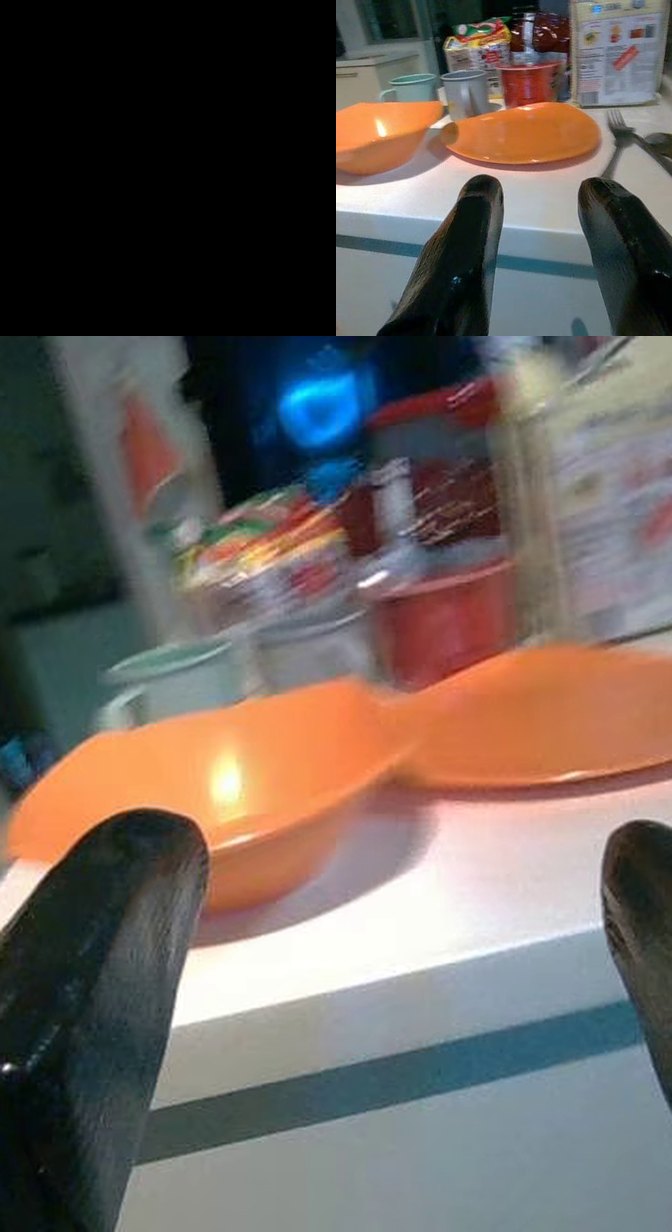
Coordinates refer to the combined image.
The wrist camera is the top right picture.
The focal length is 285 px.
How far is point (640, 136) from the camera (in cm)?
36.5
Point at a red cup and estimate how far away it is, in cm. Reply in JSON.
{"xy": [529, 82], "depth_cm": 48.9}
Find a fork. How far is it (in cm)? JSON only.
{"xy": [617, 143], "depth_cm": 35.7}
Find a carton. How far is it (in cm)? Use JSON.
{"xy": [615, 50], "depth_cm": 45.4}
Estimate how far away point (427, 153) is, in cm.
38.5
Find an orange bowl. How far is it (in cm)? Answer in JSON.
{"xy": [363, 136], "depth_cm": 40.5}
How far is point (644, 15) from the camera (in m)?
0.427
